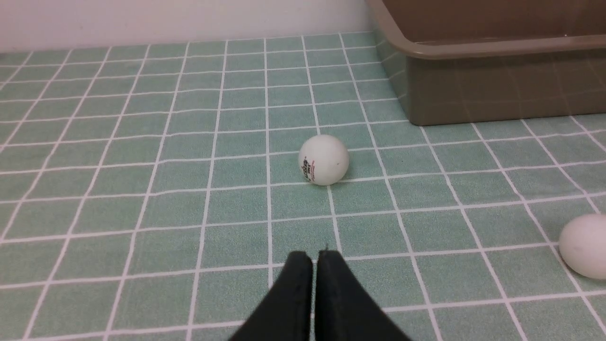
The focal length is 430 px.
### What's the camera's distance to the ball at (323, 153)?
About 0.314 m.

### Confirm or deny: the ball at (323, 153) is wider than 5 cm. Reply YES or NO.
NO

